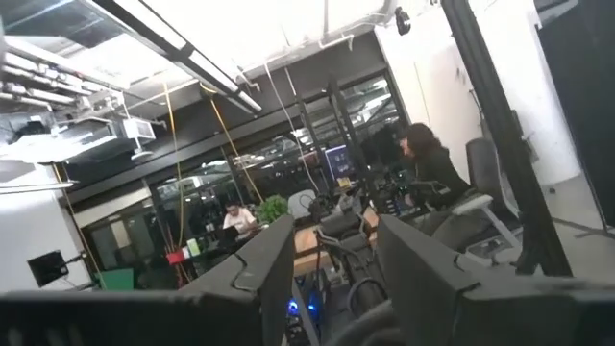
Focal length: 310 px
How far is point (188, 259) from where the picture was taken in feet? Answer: 13.8 ft
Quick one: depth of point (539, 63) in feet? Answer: 9.8 ft
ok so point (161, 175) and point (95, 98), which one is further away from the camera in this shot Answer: point (161, 175)
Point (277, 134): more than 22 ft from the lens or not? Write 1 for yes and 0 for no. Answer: 0
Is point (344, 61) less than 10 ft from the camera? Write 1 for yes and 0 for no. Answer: 0
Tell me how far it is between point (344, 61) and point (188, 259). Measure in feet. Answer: 11.5 ft
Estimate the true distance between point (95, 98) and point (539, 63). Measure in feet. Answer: 15.2 ft
